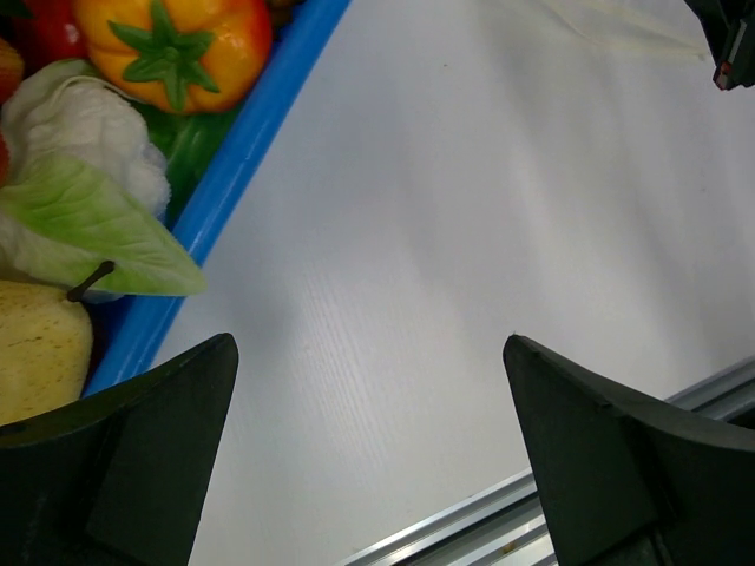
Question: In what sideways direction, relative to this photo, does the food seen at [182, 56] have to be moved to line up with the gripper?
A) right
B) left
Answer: A

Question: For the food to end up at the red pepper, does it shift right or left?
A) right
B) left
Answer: B

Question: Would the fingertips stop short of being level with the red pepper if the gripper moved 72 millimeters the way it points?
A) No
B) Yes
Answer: B

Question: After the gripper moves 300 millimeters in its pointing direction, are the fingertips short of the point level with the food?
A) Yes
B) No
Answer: B

